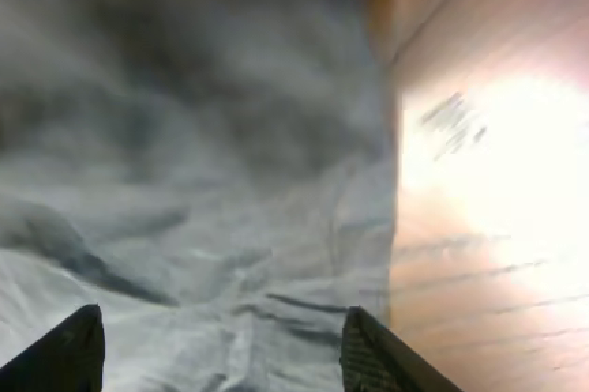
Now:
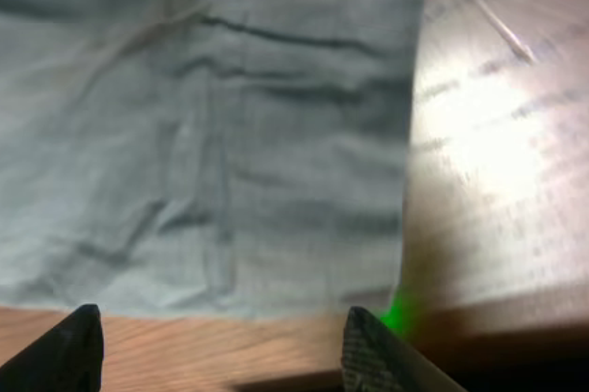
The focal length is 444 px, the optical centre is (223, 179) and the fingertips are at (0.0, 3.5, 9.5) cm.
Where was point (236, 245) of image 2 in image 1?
out of view
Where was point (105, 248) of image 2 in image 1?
out of view
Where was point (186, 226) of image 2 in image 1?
out of view
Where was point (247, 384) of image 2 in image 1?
out of view
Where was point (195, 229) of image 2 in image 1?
out of view
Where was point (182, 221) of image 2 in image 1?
[237, 389]
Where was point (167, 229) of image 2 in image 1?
out of view
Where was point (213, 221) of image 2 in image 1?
out of view
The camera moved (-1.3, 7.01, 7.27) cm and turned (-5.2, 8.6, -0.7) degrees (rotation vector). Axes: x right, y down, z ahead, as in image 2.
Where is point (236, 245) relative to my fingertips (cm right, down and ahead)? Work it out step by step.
In image 1: out of view, so can't triangulate
Depth by eye ≈ 16.2 cm
Right of the camera = (x − centre x) × depth ÷ focal length = (236 − 223) × 16.2 ÷ 444 = 0.5 cm
Down from the camera = (y − centre y) × depth ÷ focal length = (245 − 179) × 16.2 ÷ 444 = 2.4 cm
Offset = (right, down, depth) − fingertips = (0.5, 2.4, 16.2) − (0.0, 3.5, 9.5) = (0.5, -1.1, 6.7) cm
Would the fingertips close on that exact spot? no
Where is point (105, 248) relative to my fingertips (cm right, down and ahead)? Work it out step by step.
In image 1: out of view, so can't triangulate
Depth by eye ≈ 18.3 cm
Right of the camera = (x − centre x) × depth ÷ focal length = (105 − 223) × 18.3 ÷ 444 = -4.9 cm
Down from the camera = (y − centre y) × depth ÷ focal length = (248 − 179) × 18.3 ÷ 444 = 2.8 cm
Offset = (right, down, depth) − fingertips = (-4.9, 2.8, 18.3) − (0.0, 3.5, 9.5) = (-4.9, -0.7, 8.8) cm
Would the fingertips close on that exact spot? no
